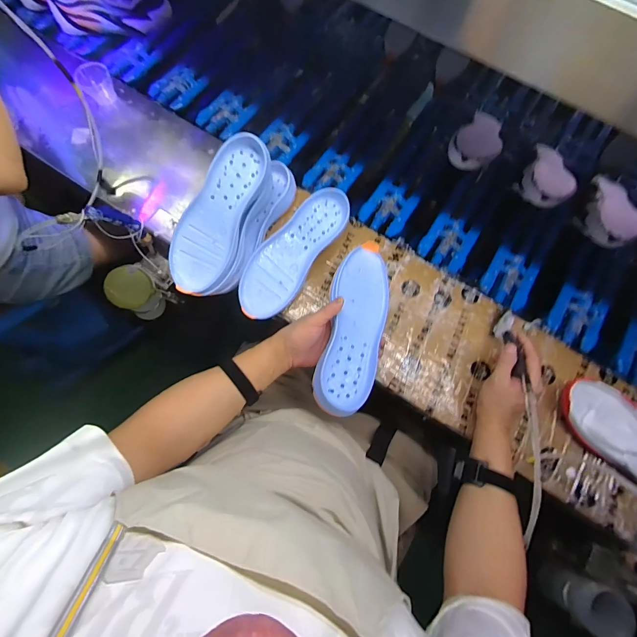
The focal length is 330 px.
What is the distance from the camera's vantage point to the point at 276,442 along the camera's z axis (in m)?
0.423

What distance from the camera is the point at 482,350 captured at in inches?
21.85

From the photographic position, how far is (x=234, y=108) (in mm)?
722

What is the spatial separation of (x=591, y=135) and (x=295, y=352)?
79.2 cm

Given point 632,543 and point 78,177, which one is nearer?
point 632,543

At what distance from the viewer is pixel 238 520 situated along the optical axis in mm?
253

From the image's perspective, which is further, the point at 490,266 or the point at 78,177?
the point at 78,177

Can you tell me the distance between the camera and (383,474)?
52.7 centimetres

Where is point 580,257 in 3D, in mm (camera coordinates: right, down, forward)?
(520, -122, 656)

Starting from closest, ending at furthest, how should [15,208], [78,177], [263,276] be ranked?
1. [263,276]
2. [15,208]
3. [78,177]

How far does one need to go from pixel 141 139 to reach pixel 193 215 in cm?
28.1

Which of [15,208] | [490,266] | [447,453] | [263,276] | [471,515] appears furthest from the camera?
[15,208]

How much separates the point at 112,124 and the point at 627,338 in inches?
42.96

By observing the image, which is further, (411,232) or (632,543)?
(411,232)

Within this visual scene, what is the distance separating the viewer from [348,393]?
1.606ft

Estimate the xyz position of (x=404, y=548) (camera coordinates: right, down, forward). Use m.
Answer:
(0.132, 0.350, 0.504)

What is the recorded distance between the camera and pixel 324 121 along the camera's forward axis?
857 millimetres

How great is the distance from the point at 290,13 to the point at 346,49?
0.504ft

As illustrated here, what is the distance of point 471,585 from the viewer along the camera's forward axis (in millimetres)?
369

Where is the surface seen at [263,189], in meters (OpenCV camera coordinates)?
(-0.094, -0.219, 0.562)

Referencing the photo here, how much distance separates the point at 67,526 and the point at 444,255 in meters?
0.643

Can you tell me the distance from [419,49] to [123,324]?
1151mm

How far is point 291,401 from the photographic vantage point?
59.1 cm
